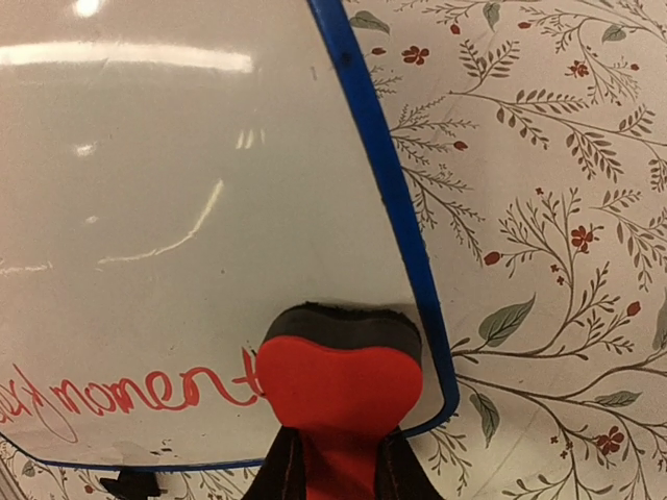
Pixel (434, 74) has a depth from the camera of 0.19 metres.
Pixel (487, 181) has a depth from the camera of 0.17 metres.
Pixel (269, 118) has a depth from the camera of 0.06 metres.
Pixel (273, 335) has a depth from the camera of 0.08 metres.
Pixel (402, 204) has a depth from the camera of 0.07 metres.
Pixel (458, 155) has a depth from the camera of 0.17 metres.
